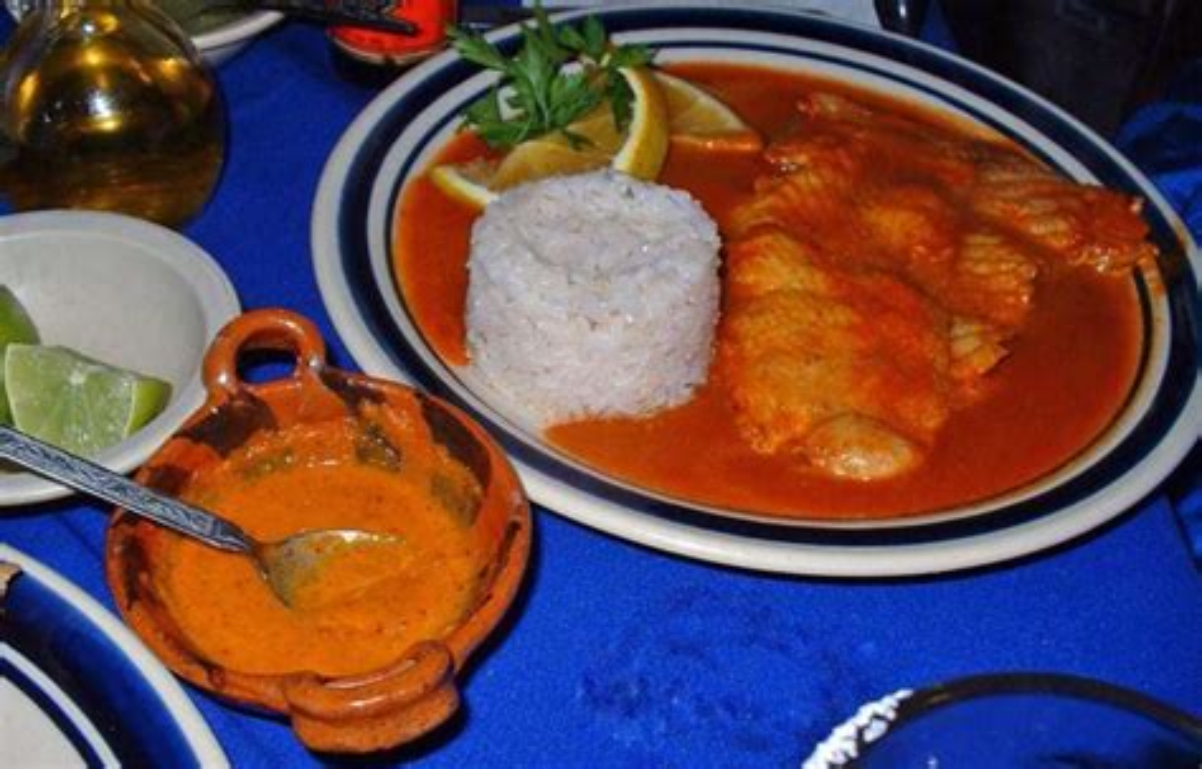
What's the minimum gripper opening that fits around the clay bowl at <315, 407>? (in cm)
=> about 11.1 centimeters
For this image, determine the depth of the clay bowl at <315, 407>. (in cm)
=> about 57.2 centimeters
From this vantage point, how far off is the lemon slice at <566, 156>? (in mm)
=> about 708 millimeters
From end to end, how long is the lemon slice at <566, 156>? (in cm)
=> about 7.9 centimeters
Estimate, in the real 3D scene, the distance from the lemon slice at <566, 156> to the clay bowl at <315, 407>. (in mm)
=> about 172 millimeters
